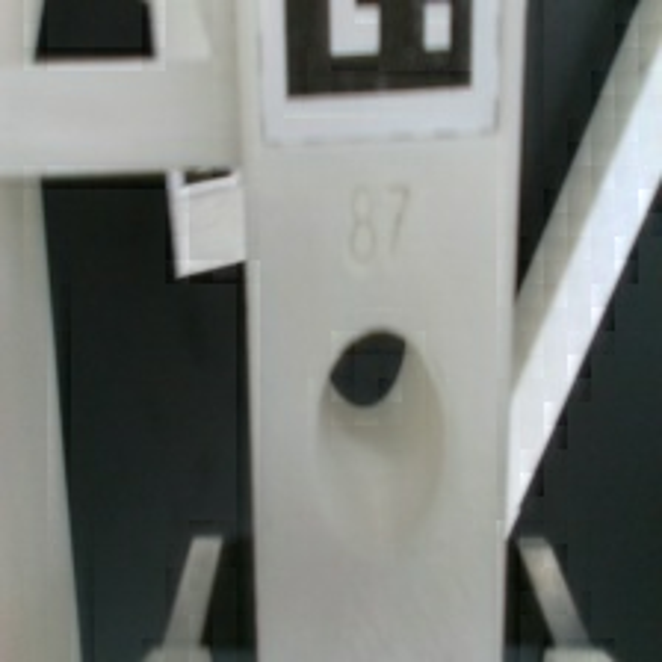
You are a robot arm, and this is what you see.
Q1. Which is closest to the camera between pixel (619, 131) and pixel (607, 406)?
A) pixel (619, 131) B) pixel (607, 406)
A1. A)

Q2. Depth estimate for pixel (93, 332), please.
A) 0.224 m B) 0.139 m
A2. A)

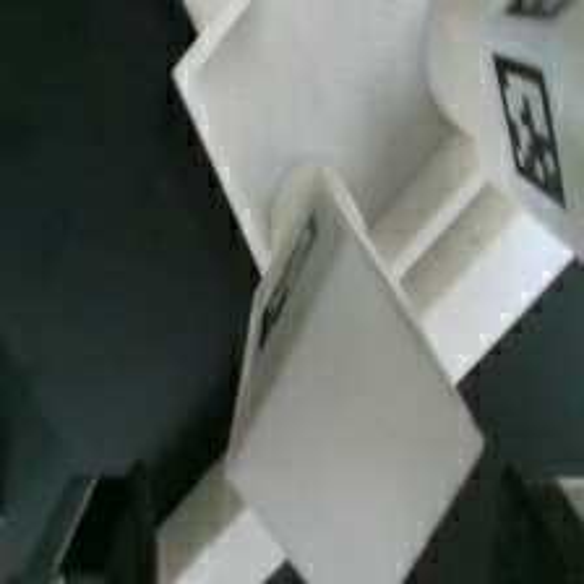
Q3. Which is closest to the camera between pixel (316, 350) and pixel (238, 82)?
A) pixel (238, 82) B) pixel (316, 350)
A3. B)

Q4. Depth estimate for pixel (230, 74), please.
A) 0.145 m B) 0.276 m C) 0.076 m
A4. A)

